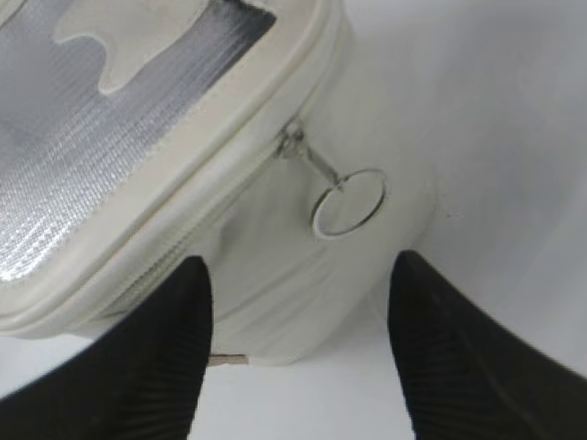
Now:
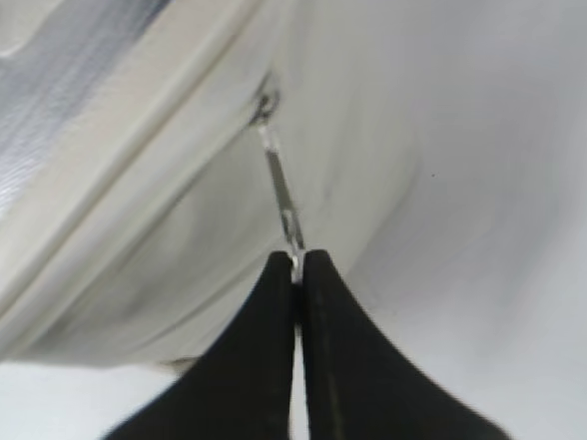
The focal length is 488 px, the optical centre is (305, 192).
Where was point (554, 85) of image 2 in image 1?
[555, 155]
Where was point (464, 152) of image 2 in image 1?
[472, 208]
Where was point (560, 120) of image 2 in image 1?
[558, 186]
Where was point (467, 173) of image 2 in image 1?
[473, 226]
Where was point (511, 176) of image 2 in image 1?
[512, 232]
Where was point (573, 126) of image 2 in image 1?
[569, 193]
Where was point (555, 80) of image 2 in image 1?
[556, 151]
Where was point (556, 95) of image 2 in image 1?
[556, 164]
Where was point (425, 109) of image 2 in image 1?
[441, 167]
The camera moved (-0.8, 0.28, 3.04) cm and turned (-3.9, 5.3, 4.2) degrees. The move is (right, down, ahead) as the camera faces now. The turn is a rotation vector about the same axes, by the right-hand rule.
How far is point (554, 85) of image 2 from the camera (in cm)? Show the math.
Same point in image 1: (555, 155)
Lens distortion: small
With the camera's turn undone = (555, 155) rotated by (3.9, -5.3, -4.2) degrees = (498, 108)
Disparity in x = 498 - 554 = -56 px
Pixels from centre = 498 - 305 = 193 px
Depth = (focal length * move right - pixels from centre * move ahead) / disparity = (488 * (-0.8) - 193 * 3.04) / (-56) = (-390.4 - 586.72) / (-56) = -977.12 / (-56) = 17.4 cm
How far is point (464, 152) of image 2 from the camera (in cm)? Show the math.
Same point in image 1: (472, 208)
Lens distortion: small
With the camera's turn undone = (472, 208) rotated by (3.9, -5.3, -4.2) degrees = (423, 164)
Disparity in x = 423 - 464 = -41 px
Pixels from centre = 423 - 305 = 118 px
Depth = (focal length * move right - pixels from centre * move ahead) / disparity = (488 * (-0.8) - 118 * 3.04) / (-41) = (-390.4 - 358.72) / (-41) = -749.12 / (-41) = 18.3 cm
